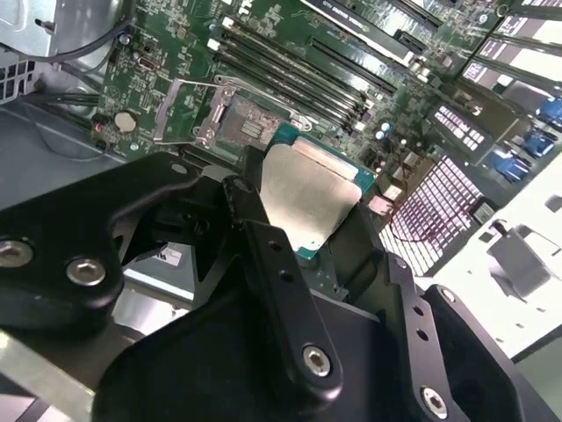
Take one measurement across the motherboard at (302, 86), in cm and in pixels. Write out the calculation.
Physical size: about 31.4 cm
Edges: (104, 86), (443, 86)
Apparent size = 443 - 104 = 339 px
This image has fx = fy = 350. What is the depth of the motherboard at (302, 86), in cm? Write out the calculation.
Depth = focal length * physical size / apparent size = 350 * 31.4 / 339 = 32.4 cm
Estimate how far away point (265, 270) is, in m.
0.078
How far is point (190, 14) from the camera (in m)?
0.294
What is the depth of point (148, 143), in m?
0.357
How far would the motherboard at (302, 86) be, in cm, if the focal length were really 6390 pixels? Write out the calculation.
Depth = focal length * physical size / apparent size = 6390 * 31.4 / 339 = 591.9 cm
